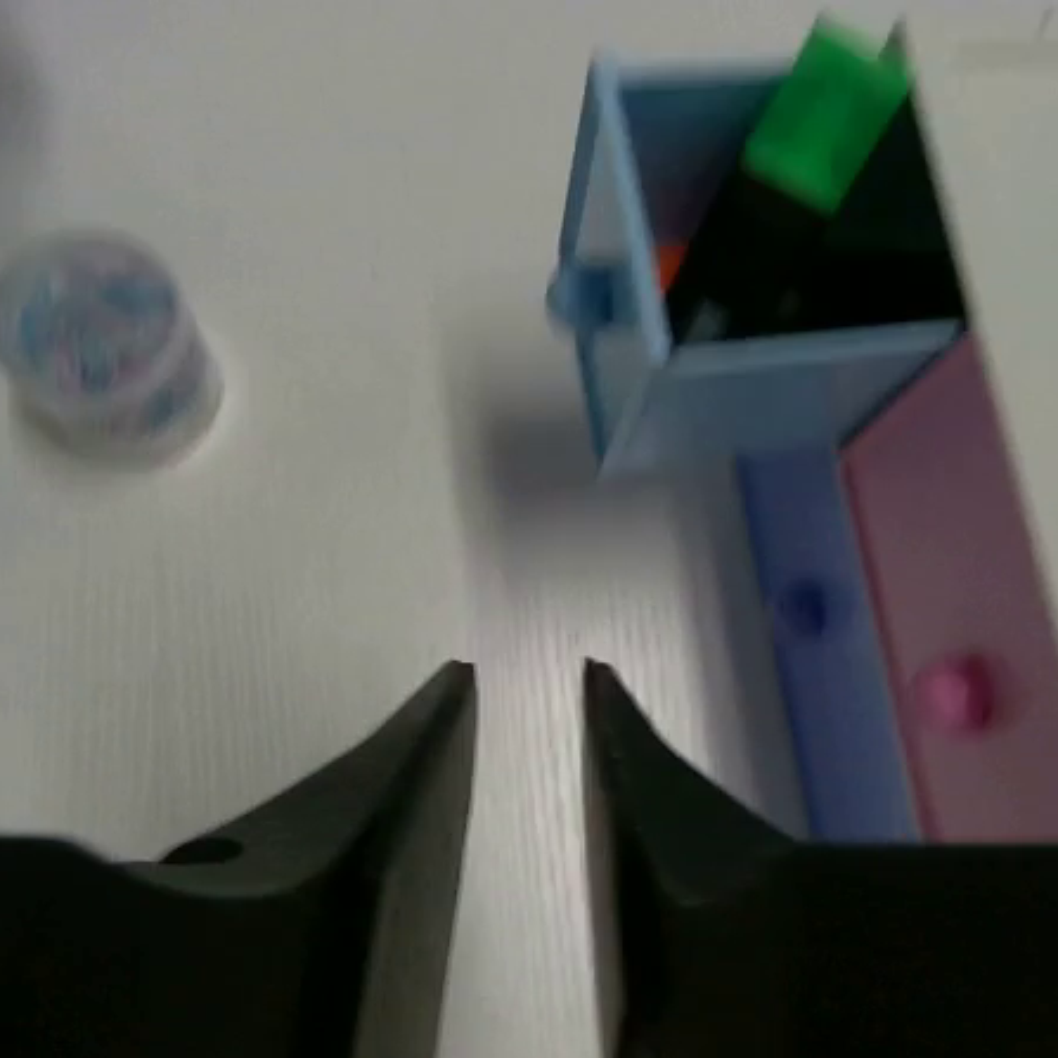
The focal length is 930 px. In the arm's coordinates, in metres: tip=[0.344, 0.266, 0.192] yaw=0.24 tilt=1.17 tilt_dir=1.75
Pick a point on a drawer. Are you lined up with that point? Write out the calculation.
Drawer: pixel (988, 727)
Where the gripper would land, going straight down: (469, 769)
Offset right in the image ≈ 0.113 m
Offset up in the image ≈ 0.002 m
Image right, in the arm's axes = (cos(yaw), sin(yaw)) = (cos(0.24), sin(0.24)) = (0.971, 0.238)
Image up, in the arm's axes = (-sin(yaw), cos(yaw)) = (-0.238, 0.971)
Move = offset right × image right + offset up × image up = 0.113 × (0.971, 0.238) + 0.002 × (-0.238, 0.971) = (0.109, 0.029) m
New position = tip + move = (0.344, 0.266) + (0.109, 0.029) = (0.453, 0.295) m
Distance to move = √(0.109² + 0.029²) = 0.113 m
Lined up (within 0.02 m)? 0.113 ≥ 0.02, so no
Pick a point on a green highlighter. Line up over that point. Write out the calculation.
Green highlighter: pixel (784, 242)
Where the gripper would land, going straight down: (469, 769)
Offset right in the image ≈ 0.063 m
Offset up in the image ≈ 0.114 m
Image right, in the arm's axes = (cos(yaw), sin(yaw)) = (cos(0.24), sin(0.24)) = (0.971, 0.238)
Image up, in the arm's axes = (-sin(yaw), cos(yaw)) = (-0.238, 0.971)
Move = offset right × image right + offset up × image up = 0.063 × (0.971, 0.238) + 0.114 × (-0.238, 0.971) = (0.034, 0.126) m
New position = tip + move = (0.344, 0.266) + (0.034, 0.126) = (0.378, 0.392) m
Distance to move = √(0.034² + 0.126²) = 0.131 m
Lined up before the move (within 0.02 m)? 0.131 ≥ 0.02, so no
